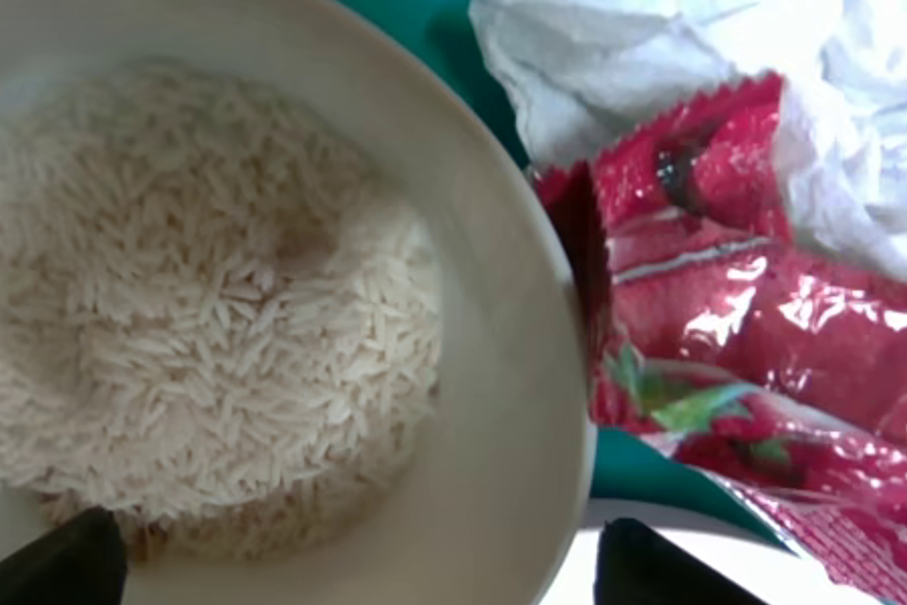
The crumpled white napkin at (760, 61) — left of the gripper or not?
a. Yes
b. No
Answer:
b
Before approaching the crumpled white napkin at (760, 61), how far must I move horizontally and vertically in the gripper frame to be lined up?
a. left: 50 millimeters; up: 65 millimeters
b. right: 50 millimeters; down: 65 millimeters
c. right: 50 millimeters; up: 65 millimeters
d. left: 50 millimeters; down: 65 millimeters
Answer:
c
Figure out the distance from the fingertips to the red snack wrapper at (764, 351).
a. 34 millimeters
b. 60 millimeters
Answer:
b
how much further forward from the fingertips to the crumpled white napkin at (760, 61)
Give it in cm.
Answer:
1.5 centimeters
